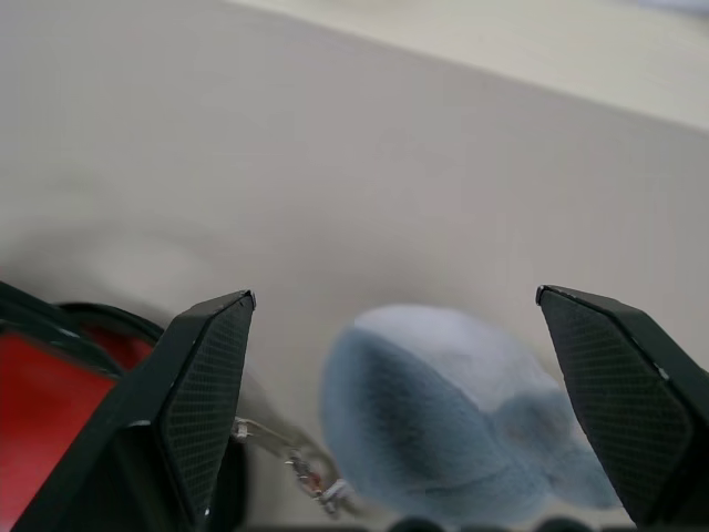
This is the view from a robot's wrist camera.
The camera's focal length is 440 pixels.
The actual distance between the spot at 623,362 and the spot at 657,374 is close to 7 millimetres.
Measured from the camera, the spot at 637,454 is 70 millimetres away.
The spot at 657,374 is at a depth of 66 millimetres.
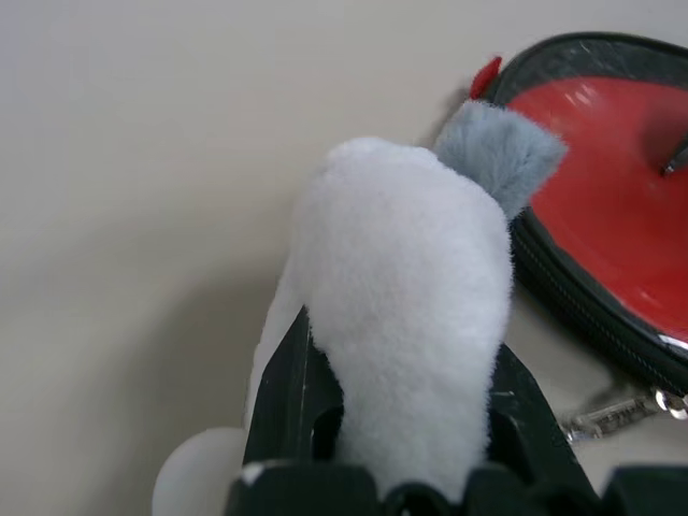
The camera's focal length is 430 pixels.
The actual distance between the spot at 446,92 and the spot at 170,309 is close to 160 millimetres.
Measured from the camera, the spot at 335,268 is 67 millimetres away.
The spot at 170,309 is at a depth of 127 millimetres.
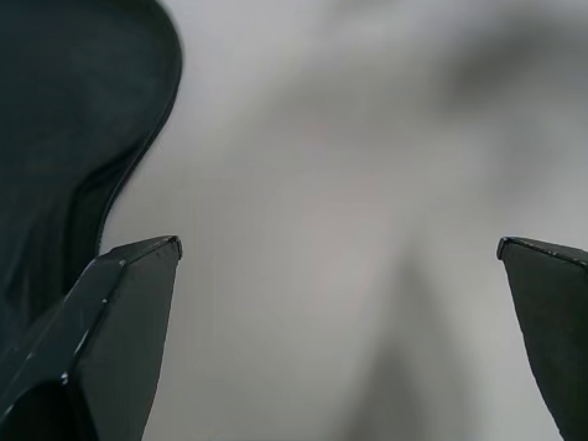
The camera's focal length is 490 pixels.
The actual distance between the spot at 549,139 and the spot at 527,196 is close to 34 millimetres.
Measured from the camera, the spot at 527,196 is 156 millimetres away.
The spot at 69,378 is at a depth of 57 millimetres.
